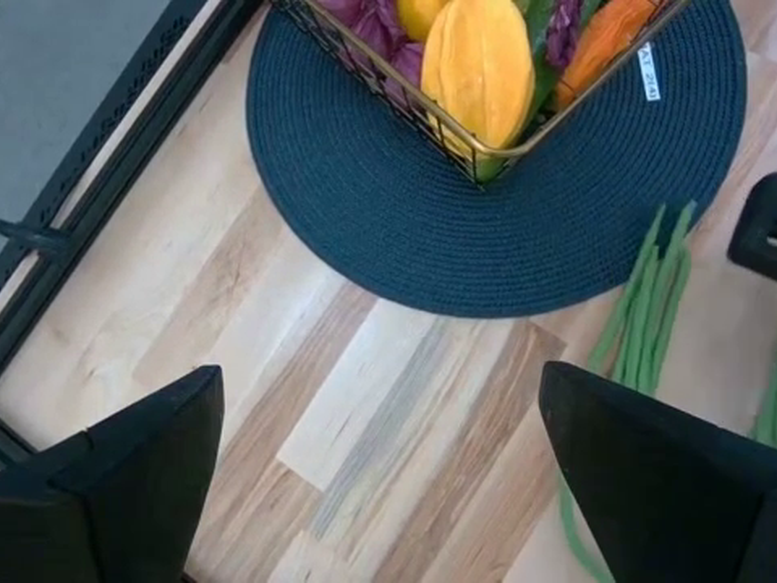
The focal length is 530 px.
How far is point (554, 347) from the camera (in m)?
0.371
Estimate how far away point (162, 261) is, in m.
0.423
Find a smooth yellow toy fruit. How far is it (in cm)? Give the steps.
Position in the image: (478, 62)
Edges: (423, 74), (533, 74)
Span in pixels = 533 − 423 = 110 px
Actual span ≈ 6.7 cm
Distance from the camera = focal length × actual span / span in pixels = 530 × 6.7 / 110 = 32.3 cm
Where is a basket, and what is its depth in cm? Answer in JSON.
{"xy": [484, 161], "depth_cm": 33.2}
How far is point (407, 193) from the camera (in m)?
0.402
